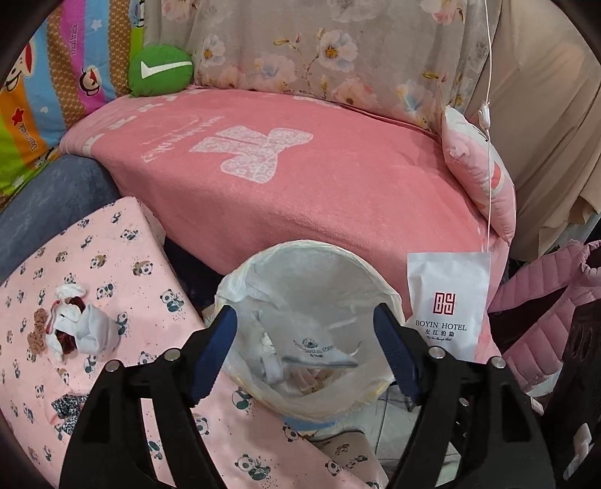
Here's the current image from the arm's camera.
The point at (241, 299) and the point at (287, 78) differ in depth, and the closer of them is the point at (241, 299).
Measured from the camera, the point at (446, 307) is 13.3 cm away.
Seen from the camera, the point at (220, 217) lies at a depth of 40.2 cm.
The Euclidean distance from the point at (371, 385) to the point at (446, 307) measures 15.2 cm.
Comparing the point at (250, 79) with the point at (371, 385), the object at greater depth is the point at (250, 79).
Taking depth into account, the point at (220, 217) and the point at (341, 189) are 22.6 cm apart.
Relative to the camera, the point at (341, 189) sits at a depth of 40.9 cm.
